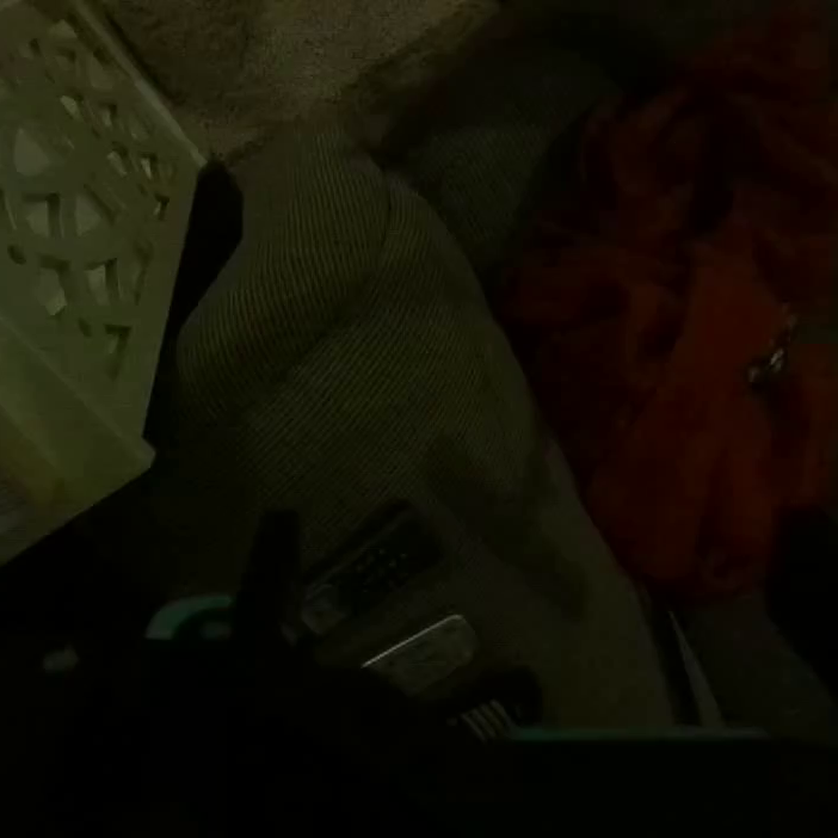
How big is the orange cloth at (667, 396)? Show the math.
Real span ~ 46.3 cm
Opposite edges: (652, 584), (694, 62)
Apparent span = sqrt((694 - 652)**2 + (584 - 62)**2) = 524 px
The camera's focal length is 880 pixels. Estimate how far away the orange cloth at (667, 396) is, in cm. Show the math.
Distance = focal length * real span / apparent span = 880 * 46.3 / 524 = 77.8 cm
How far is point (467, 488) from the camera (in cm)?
67.0
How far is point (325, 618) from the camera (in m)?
0.631
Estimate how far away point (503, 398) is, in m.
0.722
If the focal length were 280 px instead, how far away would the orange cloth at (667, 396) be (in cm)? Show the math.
Distance = focal length * real span / apparent span = 280 * 46.3 / 524 = 24.7 cm
